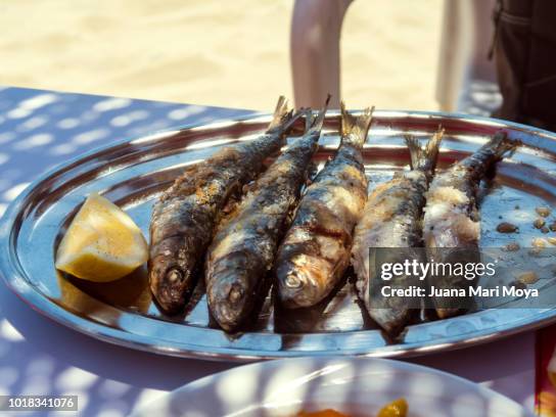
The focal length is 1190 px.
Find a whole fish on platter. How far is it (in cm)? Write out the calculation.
Location: (256, 233)
Opposite edges: (215, 317), (325, 108)
Span in pixels = √((325 − 215)² + (317 − 108)²) = 236 px
Physical span ≈ 14.8 cm
Distance from the camera = focal length × physical span / span in pixels = 1190 × 14.8 / 236 = 74.6 cm
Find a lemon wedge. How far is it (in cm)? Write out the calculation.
Location: (101, 242)
Opposite edges: (56, 255), (140, 232)
Span in pixels = √((140 − 56)² + (255 − 232)²) = 87 px
Physical span ≈ 5.4 cm
Distance from the camera = focal length × physical span / span in pixels = 1190 × 5.4 / 87 = 73.9 cm
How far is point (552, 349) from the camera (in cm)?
67.1
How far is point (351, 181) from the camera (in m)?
0.81
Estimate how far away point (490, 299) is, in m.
0.70
